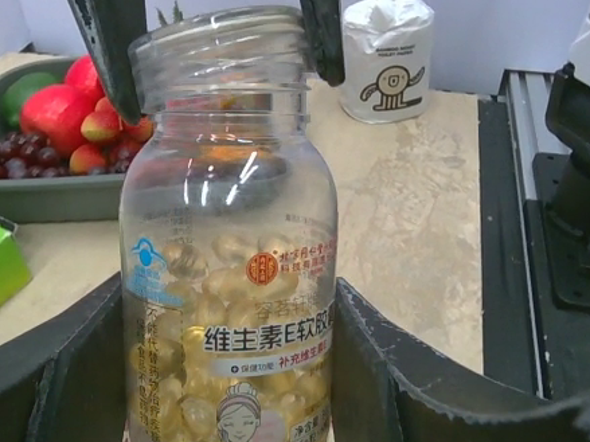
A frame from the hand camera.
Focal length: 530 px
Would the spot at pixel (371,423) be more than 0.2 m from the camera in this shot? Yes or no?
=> no
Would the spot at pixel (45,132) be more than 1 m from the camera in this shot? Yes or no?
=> no
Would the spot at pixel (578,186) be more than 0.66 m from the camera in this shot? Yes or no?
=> no
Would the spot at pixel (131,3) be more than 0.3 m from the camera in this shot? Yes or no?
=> no
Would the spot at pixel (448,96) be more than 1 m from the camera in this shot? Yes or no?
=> no
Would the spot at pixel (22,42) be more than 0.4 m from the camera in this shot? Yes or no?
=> yes
